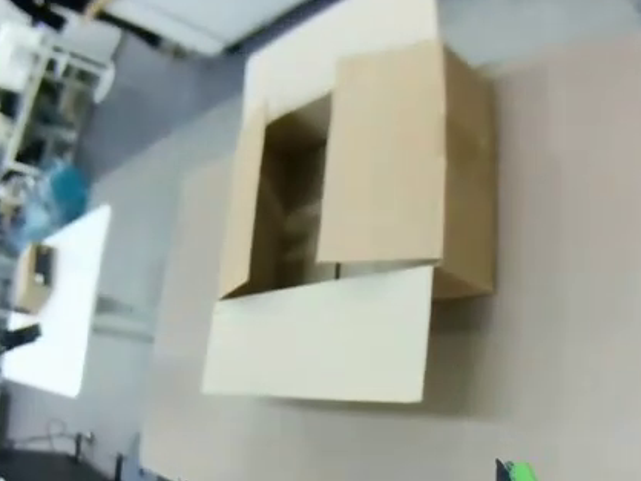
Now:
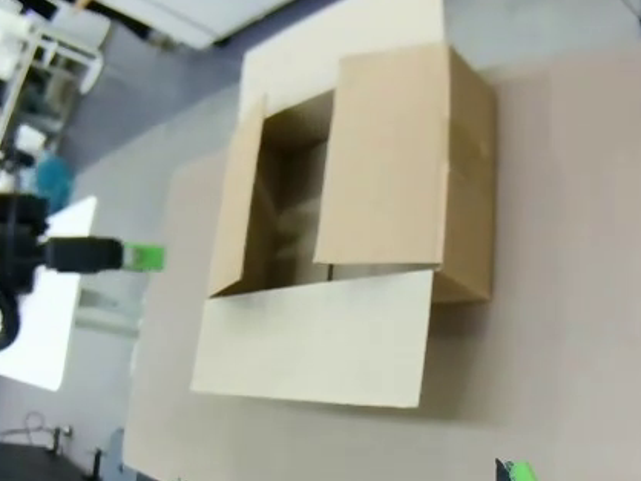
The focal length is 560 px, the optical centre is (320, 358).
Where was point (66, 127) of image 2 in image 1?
[81, 137]
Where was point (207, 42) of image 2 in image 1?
[218, 48]
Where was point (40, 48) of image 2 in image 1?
[52, 59]
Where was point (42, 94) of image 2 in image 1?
[55, 105]
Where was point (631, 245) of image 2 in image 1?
[630, 235]
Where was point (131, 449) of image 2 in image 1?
[148, 452]
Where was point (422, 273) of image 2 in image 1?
[422, 269]
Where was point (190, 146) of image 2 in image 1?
[204, 152]
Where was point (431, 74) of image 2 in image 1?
[427, 72]
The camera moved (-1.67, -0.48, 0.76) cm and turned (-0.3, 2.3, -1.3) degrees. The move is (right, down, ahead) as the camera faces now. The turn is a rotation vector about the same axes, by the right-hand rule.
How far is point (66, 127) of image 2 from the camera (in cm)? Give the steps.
Match in image 1: (81, 137)
Lens distortion: too large to triangulate
Depth: about 461.9 cm
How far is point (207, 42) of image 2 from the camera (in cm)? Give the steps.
Match in image 1: (218, 48)
Lens distortion: too large to triangulate
Depth: about 284.9 cm
